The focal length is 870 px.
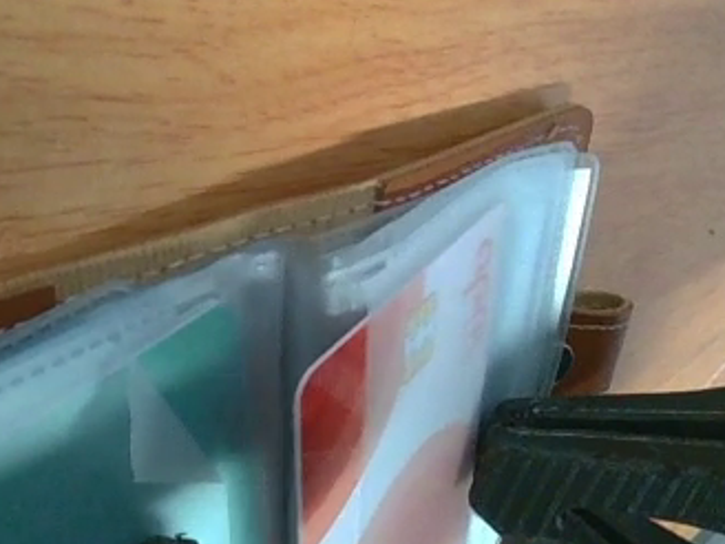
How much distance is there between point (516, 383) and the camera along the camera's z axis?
153 millimetres

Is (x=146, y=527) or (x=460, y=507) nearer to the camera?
(x=146, y=527)

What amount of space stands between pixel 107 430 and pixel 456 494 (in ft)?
0.26

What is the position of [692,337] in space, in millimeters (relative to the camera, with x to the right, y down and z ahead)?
(97, 19, 256)

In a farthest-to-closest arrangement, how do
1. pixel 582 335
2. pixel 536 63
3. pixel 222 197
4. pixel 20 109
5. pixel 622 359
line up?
1. pixel 622 359
2. pixel 582 335
3. pixel 536 63
4. pixel 222 197
5. pixel 20 109

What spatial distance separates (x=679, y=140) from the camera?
200mm

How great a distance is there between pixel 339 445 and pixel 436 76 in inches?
2.07

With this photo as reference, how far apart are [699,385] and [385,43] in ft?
0.69

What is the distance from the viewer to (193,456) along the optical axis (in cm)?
9.5

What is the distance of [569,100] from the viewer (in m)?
0.15

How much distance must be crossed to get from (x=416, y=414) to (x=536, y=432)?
30mm

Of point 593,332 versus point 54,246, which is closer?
point 54,246

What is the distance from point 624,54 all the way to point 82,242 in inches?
4.63

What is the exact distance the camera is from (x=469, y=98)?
0.425 ft

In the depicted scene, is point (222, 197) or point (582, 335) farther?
point (582, 335)

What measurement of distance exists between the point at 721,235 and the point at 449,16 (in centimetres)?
16.0

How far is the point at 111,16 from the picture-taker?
0.08 metres

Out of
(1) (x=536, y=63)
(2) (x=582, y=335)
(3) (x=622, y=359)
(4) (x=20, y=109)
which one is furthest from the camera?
(3) (x=622, y=359)

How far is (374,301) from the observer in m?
0.11

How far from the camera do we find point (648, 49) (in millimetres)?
172

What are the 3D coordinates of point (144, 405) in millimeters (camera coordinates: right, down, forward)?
(-22, 14, 87)

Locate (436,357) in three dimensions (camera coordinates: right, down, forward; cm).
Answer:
(1.0, 1.2, 12.3)

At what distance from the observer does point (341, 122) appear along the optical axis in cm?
10.9
